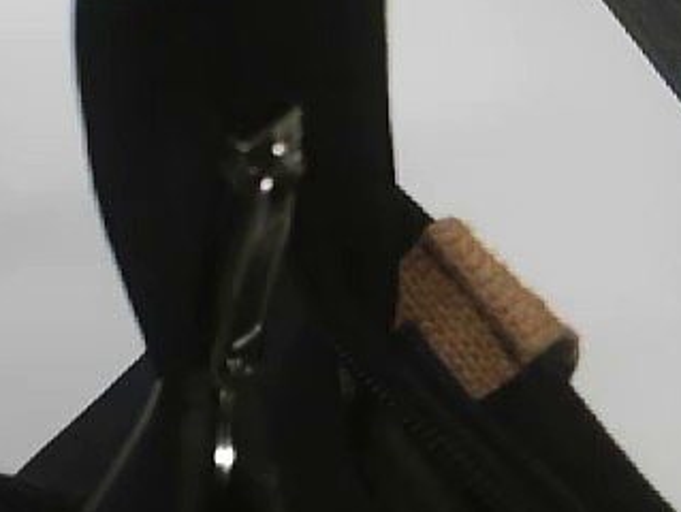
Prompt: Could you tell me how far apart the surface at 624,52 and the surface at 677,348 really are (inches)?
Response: 6.5 in

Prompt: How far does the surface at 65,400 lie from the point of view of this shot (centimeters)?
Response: 33.0 cm

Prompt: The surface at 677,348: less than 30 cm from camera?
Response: nope

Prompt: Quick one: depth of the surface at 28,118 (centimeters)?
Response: 38.7 cm

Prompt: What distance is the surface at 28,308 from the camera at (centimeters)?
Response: 34.4 cm

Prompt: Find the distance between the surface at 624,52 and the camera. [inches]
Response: 20.3 in

